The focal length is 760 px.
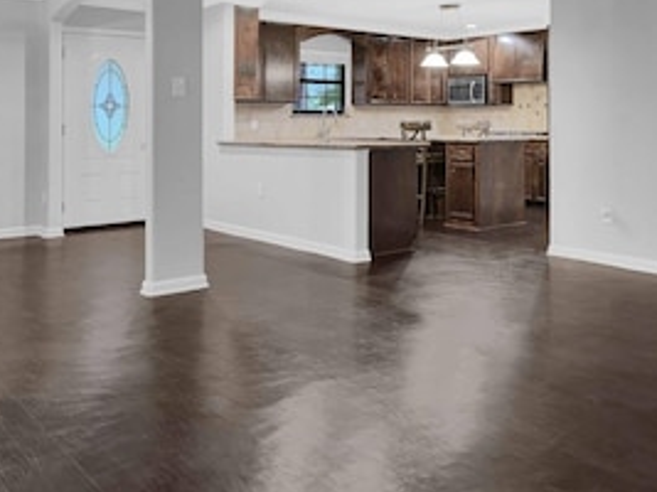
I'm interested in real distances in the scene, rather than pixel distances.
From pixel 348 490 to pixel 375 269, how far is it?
357 centimetres

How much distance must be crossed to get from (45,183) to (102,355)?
459cm

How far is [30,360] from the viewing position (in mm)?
4128

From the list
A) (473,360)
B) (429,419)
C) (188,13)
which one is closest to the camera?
(429,419)

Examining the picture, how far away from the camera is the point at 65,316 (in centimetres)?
499

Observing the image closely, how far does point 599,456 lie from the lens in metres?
2.63

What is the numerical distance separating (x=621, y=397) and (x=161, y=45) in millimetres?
3604

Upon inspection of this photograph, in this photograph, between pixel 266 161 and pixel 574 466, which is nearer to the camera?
pixel 574 466

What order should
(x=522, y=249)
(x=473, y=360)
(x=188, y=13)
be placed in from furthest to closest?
1. (x=522, y=249)
2. (x=188, y=13)
3. (x=473, y=360)

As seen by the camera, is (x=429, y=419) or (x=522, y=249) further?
(x=522, y=249)

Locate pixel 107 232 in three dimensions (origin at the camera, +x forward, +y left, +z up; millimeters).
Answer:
(8494, 2207, 194)

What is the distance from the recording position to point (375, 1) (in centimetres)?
791

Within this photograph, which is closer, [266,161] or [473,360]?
[473,360]

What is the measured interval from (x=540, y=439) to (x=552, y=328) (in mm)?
1492

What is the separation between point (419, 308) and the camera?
479 centimetres

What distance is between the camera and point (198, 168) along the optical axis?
210 inches

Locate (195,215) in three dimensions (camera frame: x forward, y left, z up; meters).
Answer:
(5.43, 0.86, 0.23)

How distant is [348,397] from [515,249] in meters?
3.72

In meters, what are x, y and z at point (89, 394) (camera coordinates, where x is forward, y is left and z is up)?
(3.58, 0.96, -0.60)

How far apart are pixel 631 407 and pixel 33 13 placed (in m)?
7.17

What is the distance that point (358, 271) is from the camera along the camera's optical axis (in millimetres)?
5981

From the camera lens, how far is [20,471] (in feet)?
9.48

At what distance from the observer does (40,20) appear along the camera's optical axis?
8.03 metres
